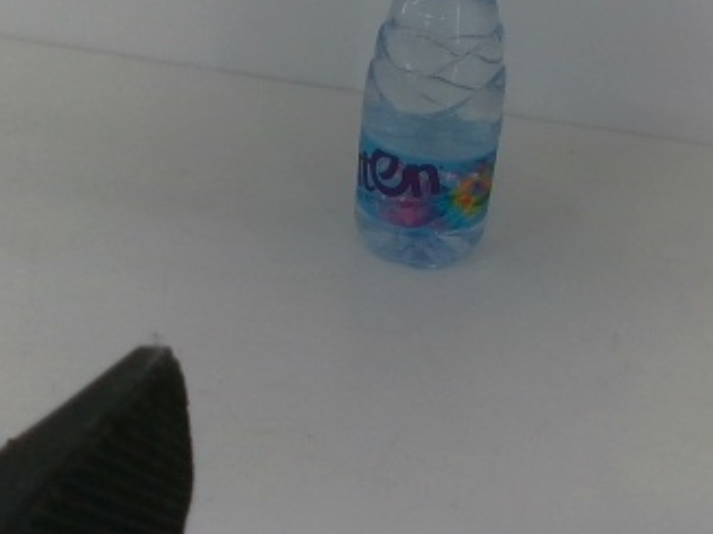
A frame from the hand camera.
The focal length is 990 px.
1. Can you see a bottle?
Yes
